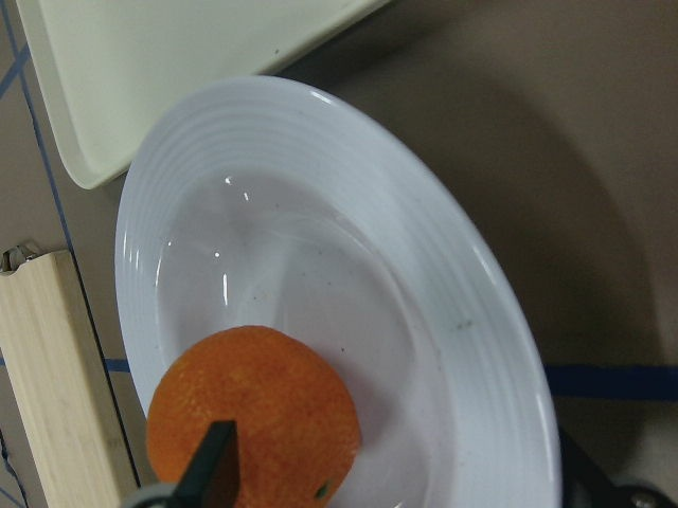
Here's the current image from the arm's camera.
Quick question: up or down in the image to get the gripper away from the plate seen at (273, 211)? down
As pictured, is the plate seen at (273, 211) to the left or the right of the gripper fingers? left
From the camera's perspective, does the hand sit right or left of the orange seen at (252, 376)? right
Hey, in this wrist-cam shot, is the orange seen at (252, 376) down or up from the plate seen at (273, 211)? down
